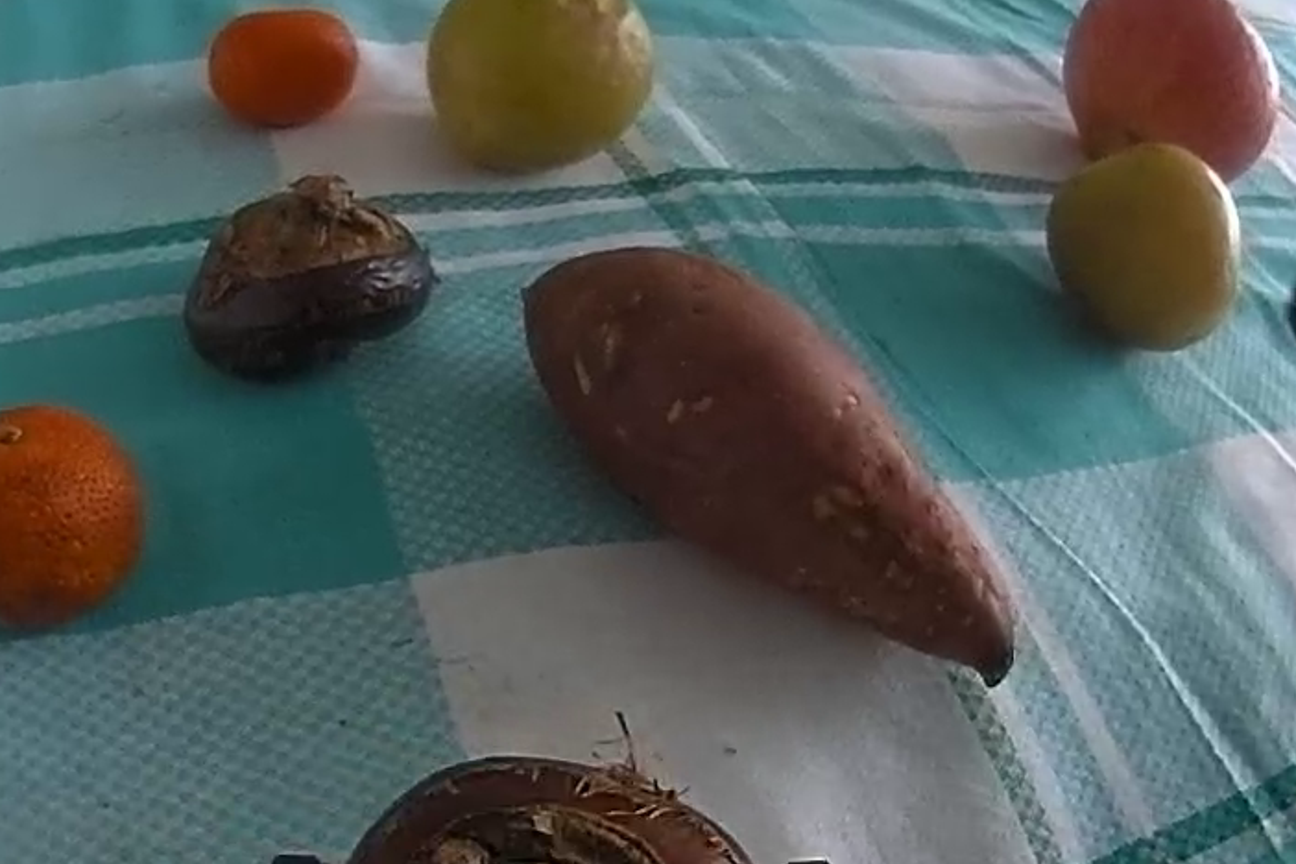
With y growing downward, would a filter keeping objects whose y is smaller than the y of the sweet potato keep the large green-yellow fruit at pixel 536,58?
yes
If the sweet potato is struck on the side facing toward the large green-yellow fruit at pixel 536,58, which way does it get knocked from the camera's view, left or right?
right
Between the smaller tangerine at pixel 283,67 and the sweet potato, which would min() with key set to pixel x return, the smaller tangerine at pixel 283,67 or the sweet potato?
the smaller tangerine
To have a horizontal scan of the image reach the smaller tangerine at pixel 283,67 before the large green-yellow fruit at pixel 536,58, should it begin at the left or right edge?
left
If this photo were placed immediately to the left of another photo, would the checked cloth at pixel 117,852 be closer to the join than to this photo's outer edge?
no
